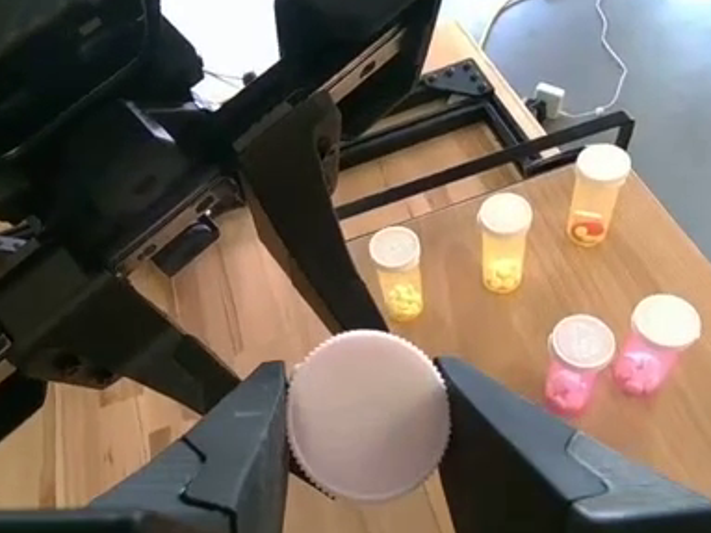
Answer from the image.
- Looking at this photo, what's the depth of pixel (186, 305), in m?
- 0.578 meters
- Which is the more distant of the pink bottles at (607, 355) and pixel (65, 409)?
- Pixel (65, 409)
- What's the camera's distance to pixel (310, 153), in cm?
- 15.3 centimeters
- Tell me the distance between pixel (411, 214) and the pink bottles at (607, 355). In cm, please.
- 17.5 centimeters
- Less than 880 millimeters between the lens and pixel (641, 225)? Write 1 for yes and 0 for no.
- 1
